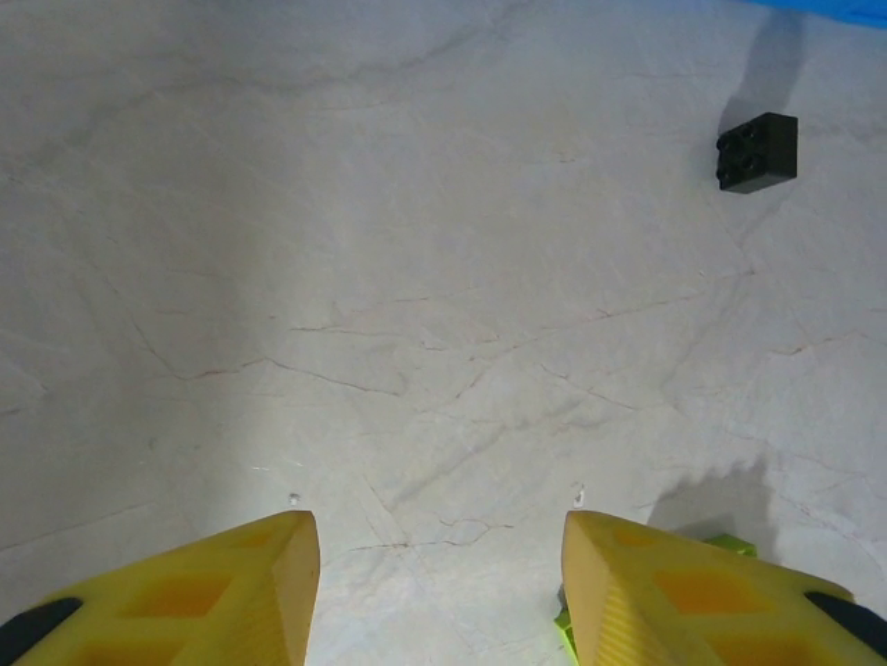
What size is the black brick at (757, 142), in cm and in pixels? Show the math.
Physical span ≈ 3.6 cm
Edges: (757, 117), (757, 189)
Apparent span = 189 − 117 = 72 px
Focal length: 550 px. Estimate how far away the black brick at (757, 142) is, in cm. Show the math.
Distance from the camera = focal length × physical span / apparent span = 550 × 3.6 / 72 = 27.5 cm
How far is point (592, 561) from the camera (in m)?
0.077
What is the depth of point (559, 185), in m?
0.270
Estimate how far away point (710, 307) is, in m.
0.293
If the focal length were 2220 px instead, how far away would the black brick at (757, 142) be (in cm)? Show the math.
Distance from the camera = focal length × physical span / apparent span = 2220 × 3.6 / 72 = 111.0 cm
